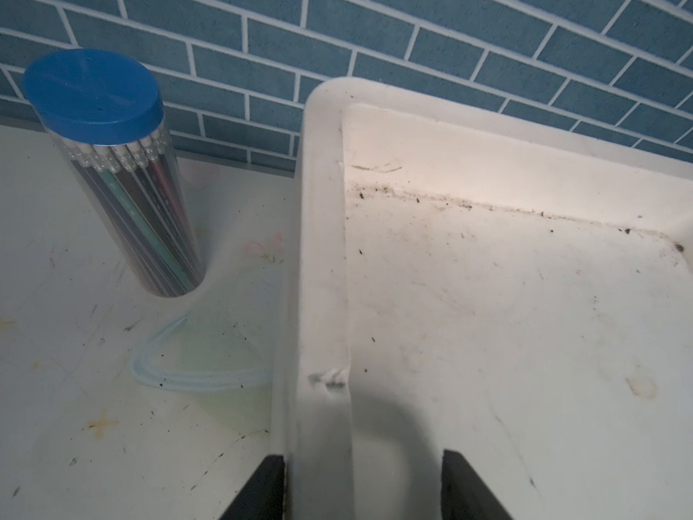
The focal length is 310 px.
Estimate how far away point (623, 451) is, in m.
0.121
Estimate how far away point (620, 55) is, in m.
0.376
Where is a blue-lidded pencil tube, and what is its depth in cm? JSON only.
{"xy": [90, 92], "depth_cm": 18.5}
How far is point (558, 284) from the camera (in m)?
0.156
